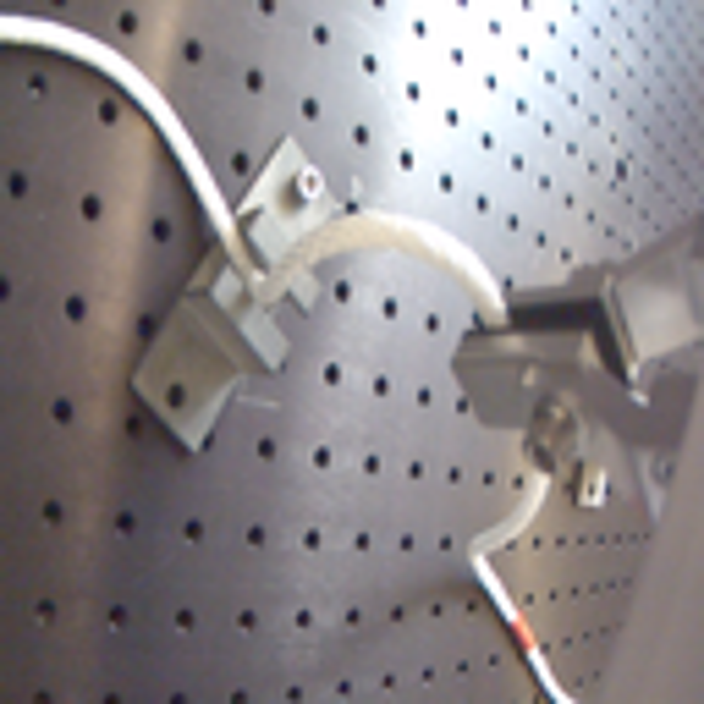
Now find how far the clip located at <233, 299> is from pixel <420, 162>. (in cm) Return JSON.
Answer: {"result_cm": 11.5}
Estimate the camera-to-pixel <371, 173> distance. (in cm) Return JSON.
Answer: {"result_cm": 23.3}
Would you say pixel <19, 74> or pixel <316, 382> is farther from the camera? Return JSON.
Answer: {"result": "pixel <316, 382>"}
